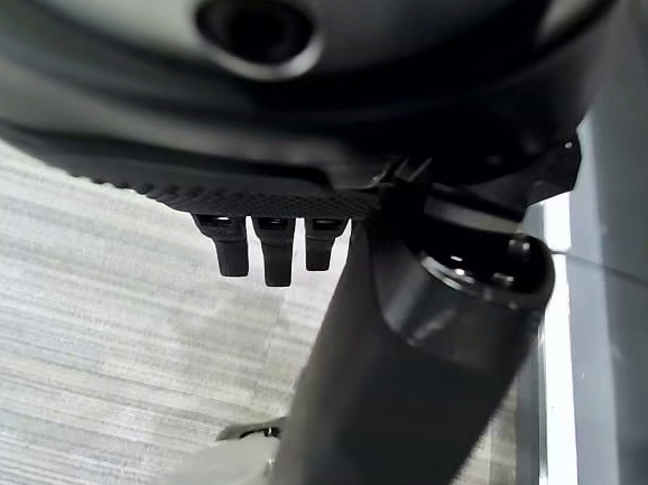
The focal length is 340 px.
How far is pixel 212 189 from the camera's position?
0.070 meters

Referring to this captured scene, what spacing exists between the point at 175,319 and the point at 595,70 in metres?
0.541

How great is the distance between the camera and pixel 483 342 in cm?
6.4

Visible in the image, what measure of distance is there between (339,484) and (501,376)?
0.052m

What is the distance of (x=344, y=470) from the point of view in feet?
0.276

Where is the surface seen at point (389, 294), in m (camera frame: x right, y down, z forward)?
(0.013, 0.011, 0.068)

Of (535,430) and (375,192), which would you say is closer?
(375,192)

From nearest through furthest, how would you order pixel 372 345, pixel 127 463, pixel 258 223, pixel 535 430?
pixel 372 345 → pixel 258 223 → pixel 127 463 → pixel 535 430

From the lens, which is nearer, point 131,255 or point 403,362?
point 403,362

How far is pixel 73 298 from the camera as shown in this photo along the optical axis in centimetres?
48.8

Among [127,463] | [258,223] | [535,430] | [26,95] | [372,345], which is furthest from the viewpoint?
[535,430]

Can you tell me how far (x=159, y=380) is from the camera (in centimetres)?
47.6

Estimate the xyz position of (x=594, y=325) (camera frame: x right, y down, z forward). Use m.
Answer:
(0.425, 0.130, 0.517)

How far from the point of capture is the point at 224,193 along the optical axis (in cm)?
7.2

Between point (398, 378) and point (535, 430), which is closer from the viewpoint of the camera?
point (398, 378)

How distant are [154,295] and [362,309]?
0.513 m

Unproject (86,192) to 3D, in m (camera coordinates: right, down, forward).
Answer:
(-0.368, -0.078, 0.541)

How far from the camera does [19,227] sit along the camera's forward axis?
506 mm

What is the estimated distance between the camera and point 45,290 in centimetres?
48.5

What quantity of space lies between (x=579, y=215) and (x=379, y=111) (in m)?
0.677

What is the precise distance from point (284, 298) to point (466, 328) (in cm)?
49.7

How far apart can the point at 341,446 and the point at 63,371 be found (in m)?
0.531

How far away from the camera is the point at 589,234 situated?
0.567 meters
